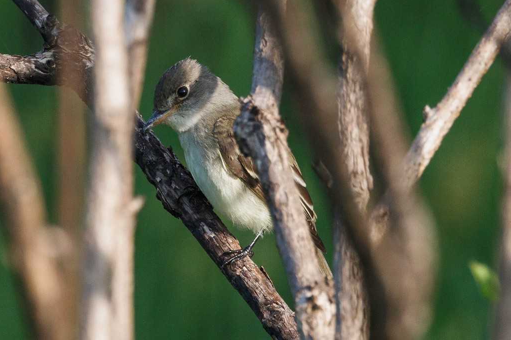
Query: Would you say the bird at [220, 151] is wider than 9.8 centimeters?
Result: No
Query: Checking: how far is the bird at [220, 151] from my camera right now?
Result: 16.4 inches
